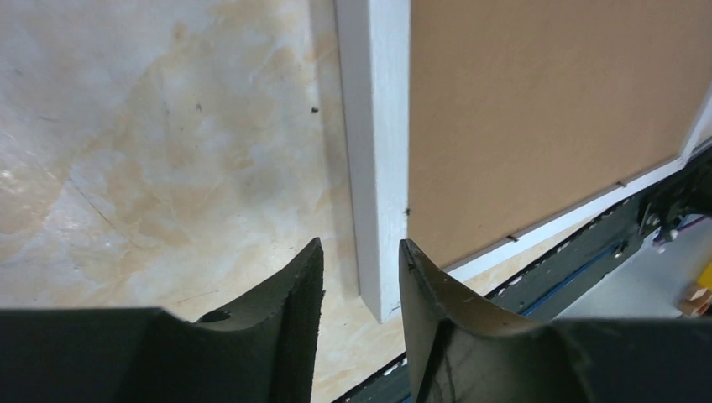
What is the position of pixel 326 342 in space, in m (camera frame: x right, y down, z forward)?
(-0.024, 0.094, 0.241)

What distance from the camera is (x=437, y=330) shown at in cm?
7.6

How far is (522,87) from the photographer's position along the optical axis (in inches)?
7.88

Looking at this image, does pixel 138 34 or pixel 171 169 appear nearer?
pixel 138 34

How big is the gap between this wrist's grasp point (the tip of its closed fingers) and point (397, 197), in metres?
0.038

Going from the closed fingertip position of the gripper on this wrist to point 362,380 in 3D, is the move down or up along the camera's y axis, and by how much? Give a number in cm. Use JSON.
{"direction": "down", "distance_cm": 12.3}

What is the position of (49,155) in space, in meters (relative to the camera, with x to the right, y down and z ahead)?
(-0.104, -0.015, 0.120)

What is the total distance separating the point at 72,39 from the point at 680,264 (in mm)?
801

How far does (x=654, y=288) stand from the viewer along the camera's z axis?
1.929 feet

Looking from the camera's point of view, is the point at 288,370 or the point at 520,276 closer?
the point at 288,370

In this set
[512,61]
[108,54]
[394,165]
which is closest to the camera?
[108,54]

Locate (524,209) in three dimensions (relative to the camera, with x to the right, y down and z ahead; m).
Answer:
(0.117, 0.006, 0.260)

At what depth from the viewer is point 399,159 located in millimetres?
164

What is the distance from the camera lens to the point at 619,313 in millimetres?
552

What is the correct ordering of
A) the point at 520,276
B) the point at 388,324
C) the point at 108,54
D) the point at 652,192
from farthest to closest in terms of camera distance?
1. the point at 652,192
2. the point at 520,276
3. the point at 388,324
4. the point at 108,54

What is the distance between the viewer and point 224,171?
15.3cm

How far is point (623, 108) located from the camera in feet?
0.861

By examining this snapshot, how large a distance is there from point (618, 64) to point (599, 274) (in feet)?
0.931

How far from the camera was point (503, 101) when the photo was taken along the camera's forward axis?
19.7 centimetres

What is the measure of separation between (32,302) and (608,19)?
0.316m

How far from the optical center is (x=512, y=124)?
210 mm

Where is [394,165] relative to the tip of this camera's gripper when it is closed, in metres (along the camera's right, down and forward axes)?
(0.014, -0.035, 0.015)

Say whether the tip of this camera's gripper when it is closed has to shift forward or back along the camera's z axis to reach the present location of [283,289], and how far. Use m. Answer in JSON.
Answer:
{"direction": "back", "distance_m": 0.057}

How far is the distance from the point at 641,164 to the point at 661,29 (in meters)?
0.126

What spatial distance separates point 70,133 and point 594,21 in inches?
10.16

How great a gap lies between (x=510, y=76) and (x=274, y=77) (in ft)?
0.408
